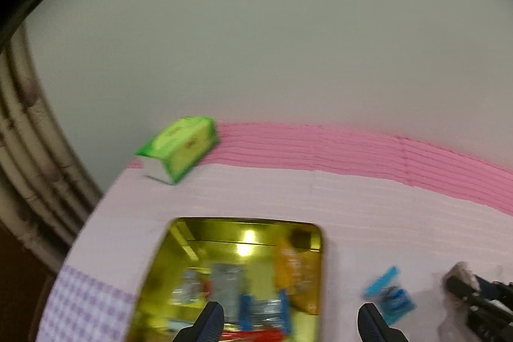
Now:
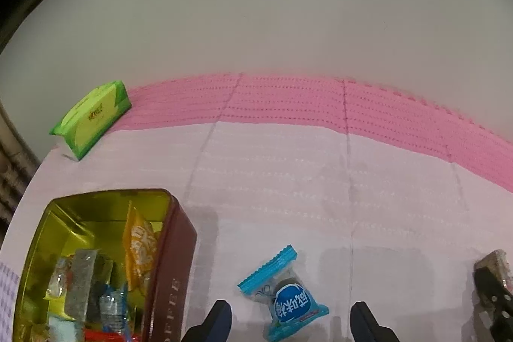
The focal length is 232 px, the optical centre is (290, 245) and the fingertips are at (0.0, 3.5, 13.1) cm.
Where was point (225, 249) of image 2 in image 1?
[347, 268]
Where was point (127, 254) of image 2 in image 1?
[282, 268]
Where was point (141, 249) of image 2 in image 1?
[297, 265]
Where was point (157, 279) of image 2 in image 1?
[320, 288]
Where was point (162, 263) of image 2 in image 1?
[321, 276]
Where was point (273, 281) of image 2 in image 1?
[386, 288]
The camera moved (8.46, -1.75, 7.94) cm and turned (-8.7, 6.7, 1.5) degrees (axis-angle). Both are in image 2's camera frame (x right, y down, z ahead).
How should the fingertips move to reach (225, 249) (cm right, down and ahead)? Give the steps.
Match in image 1: (347, 268)
Lens distortion: small
Corrected for the turn = (347, 268) rotated by (8.7, -6.7, -1.5) degrees = (319, 231)
Shift in x = 319 - 225 = 94 px
Pixels from centre = 319 - 290 = 29 px
Depth = (focal length × move right - pixels from centre × move ahead) / shift = (232 × 8.46 - 29 × 7.94) / 94 = (1962.72 - 230.26) / 94 = 1732.46 / 94 = 18.4 cm
Right of the camera ≈ -5.3 cm
Down from the camera ≈ 0.4 cm
Offset = (right, down, depth) - fingertips = (-5.3, 0.4, 18.4) - (0.0, 3.5, 13.1) = (-5.3, -3.1, 5.3) cm
Between the fingers? no
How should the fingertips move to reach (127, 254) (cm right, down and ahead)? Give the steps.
Match in image 1: (282, 268)
Lens distortion: too large to triangulate
Depth ≈ 13.2 cm
Right of the camera ≈ -11.3 cm
Down from the camera ≈ 0.6 cm
Offset = (right, down, depth) - fingertips = (-11.3, 0.6, 13.2) - (0.0, 3.5, 13.1) = (-11.3, -2.9, 0.1) cm
Between the fingers? no
